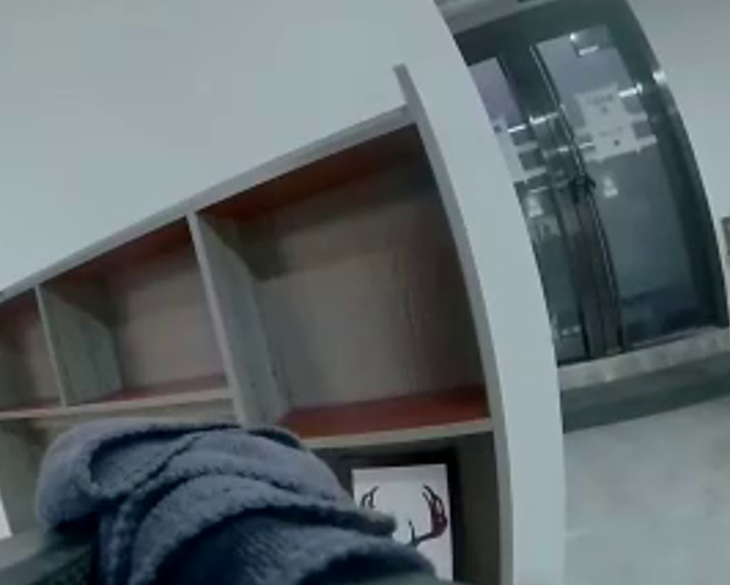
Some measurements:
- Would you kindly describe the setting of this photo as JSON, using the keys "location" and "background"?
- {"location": "indoors, beside a shelving unit against a pale wall", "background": "dark-framed glass double doors"}
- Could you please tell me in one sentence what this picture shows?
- A bunched-up blue-grey cloth is in front of a mostly empty shelving unit, with glass doors in the background to the right.
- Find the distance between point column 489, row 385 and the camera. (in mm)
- Maybe 393 millimeters.
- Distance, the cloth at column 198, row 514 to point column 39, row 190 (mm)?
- Close to 863 millimeters.
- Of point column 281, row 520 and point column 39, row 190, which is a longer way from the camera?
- Point column 39, row 190 sits farther back.
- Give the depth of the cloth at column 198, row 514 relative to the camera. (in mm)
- 71 millimeters or so.
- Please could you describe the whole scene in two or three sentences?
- The tilted view shows an indoor space with a shelving unit whose upper compartments are empty and have reddish surfaces. A crumpled blue-grey cloth is in the foreground, and beside it a framed picture of dark antlers sits in a lower compartment. To the right, beyond a pale upright panel, there are glass double doors with papers on them and a light grey floor.
